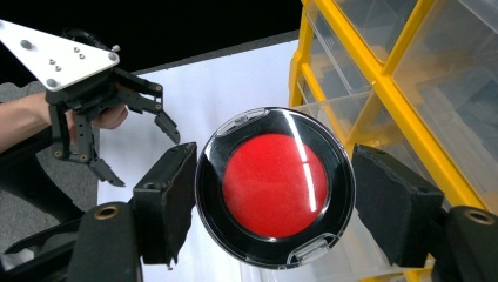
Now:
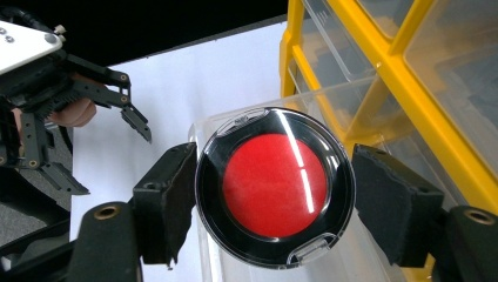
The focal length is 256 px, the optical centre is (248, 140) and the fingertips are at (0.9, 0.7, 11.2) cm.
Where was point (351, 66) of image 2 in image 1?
[352, 82]
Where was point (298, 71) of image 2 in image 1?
[306, 85]
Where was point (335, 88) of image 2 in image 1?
[338, 100]
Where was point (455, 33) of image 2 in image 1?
[430, 60]
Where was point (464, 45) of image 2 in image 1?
[436, 70]
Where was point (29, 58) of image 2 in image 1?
[95, 71]
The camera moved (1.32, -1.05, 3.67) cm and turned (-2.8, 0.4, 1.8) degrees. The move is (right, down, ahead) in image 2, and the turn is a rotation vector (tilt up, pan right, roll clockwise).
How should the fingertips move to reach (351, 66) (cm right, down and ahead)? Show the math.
Same point in image 1: (352, 82)
Lens distortion: small
Without the rotation = (352, 82) rotated by (2.8, -0.4, -1.8) degrees = (349, 66)
Parallax in x = 349 − 351 = -2 px, too small to triangulate
Depth by eye ≈ 16.4 cm
Right of the camera = (x − centre x) × depth / focal length = (351 − 248) × 16.4 / 256 = 6.6 cm
Down from the camera = (y − centre y) × depth / focal length = (66 − 140) × 16.4 / 256 = -4.7 cm
From the fingertips = (right, down, depth) − fingertips = (6.6, -4.7, 16.4) − (0.9, 0.7, 11.2) = (5.7, -5.4, 5.2) cm
Is that point where the fingertips would close? no
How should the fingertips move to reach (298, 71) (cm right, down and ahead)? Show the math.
Same point in image 1: (306, 85)
Lens distortion: small
Without the rotation = (306, 85) rotated by (2.8, -0.4, -1.8) degrees = (303, 70)
Parallax in x = 303 − 298 = 5 px, too small to triangulate
Depth by eye ≈ 27.5 cm
Right of the camera = (x − centre x) × depth / focal length = (298 − 248) × 27.5 / 256 = 5.4 cm
Down from the camera = (y − centre y) × depth / focal length = (71 − 140) × 27.5 / 256 = -7.4 cm
From the fingertips = (right, down, depth) − fingertips = (5.4, -7.4, 27.5) − (0.9, 0.7, 11.2) = (4.5, -8.1, 16.3) cm
Is that point where the fingertips would close? no
